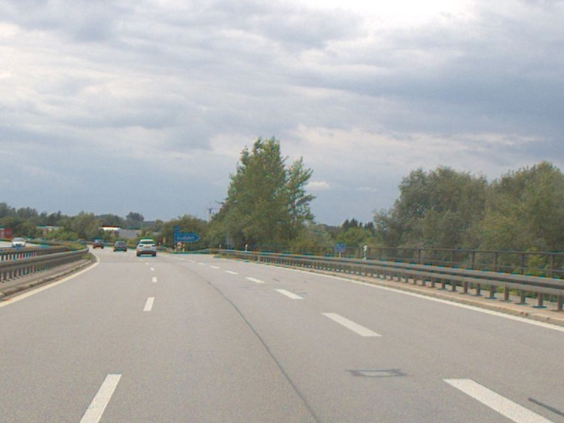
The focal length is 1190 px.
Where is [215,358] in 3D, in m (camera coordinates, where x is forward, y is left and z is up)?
(15.37, 0.88, -1.82)

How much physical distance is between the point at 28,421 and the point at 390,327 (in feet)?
38.2

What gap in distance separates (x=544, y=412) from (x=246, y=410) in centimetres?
264

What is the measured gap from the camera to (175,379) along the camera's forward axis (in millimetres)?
12907

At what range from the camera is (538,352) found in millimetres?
16314

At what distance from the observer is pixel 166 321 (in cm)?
2265

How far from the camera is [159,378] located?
13048 millimetres

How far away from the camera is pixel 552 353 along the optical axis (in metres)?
16.1

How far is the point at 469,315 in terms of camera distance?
2379 cm

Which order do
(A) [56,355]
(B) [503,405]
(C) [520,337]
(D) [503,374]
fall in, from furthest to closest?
1. (C) [520,337]
2. (A) [56,355]
3. (D) [503,374]
4. (B) [503,405]

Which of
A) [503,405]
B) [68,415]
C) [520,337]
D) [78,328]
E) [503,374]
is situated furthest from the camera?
[78,328]

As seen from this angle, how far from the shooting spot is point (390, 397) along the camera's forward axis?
1165 cm

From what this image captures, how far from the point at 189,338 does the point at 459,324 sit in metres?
5.43

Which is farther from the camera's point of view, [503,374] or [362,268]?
[362,268]

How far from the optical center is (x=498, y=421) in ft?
33.0

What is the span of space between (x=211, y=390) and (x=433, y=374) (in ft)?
9.56

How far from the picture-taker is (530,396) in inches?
460

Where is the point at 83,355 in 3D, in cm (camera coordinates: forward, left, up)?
(1567, 265, -183)

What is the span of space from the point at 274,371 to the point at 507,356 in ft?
11.4

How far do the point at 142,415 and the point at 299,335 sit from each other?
9.02m

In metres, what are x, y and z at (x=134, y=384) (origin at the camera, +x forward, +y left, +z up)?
(12.57, 1.58, -1.76)

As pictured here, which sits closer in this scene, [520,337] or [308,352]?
[308,352]

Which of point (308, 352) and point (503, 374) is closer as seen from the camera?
point (503, 374)
